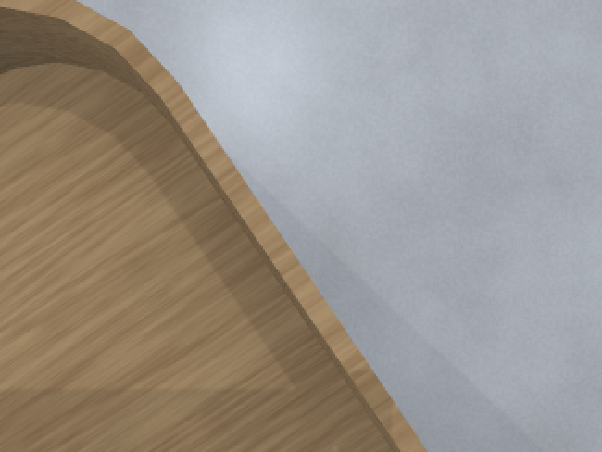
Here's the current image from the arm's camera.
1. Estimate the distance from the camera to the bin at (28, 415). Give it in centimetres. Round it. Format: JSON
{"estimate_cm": 26}
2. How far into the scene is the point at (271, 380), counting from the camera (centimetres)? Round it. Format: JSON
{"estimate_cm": 26}
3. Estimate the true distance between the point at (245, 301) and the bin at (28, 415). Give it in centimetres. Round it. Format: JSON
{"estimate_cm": 6}
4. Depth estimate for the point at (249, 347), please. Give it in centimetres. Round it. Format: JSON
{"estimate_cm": 26}
